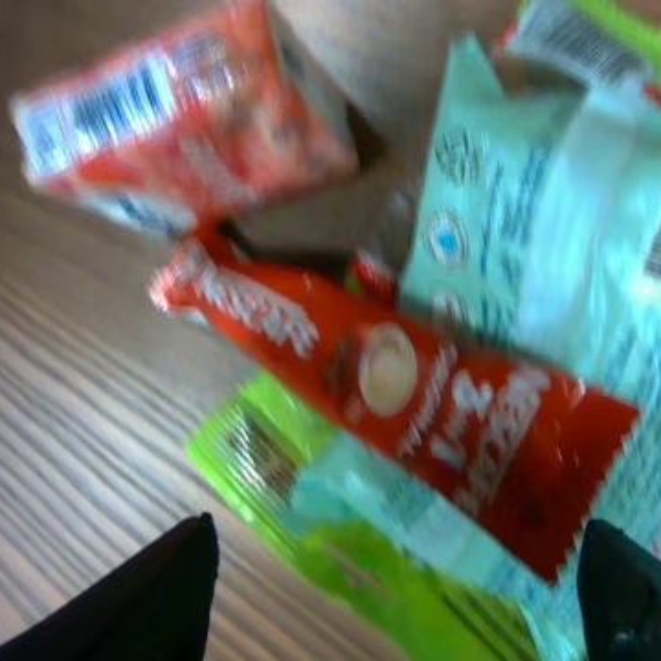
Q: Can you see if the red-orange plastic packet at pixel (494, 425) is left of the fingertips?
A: nope
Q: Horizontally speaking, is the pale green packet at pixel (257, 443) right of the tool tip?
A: nope
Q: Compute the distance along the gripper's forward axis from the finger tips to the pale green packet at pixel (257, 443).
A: The approach-axis offset between the TCP and the pale green packet at pixel (257, 443) is 2.7 in.
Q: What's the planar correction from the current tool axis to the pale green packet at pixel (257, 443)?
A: The sideways and vertical offset from the gripper's axis to the pale green packet at pixel (257, 443) is 1.6 in to the left and 1.1 in down.
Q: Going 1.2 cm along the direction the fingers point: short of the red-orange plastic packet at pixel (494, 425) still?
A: yep
